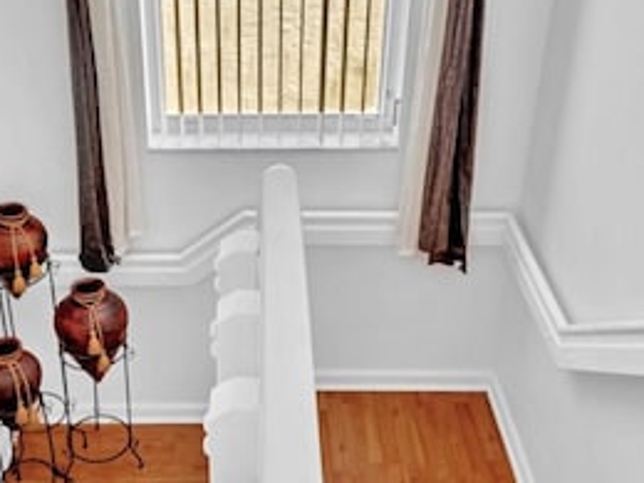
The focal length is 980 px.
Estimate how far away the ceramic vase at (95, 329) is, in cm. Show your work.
Edges: (60, 299), (124, 353)
True span ≈ 28.8 cm
Apparent span = √((124 - 60)² + (353 - 299)²) = 84 px
Depth = focal length · true span / apparent span = 980 · 28.8 / 84 = 336.0 cm
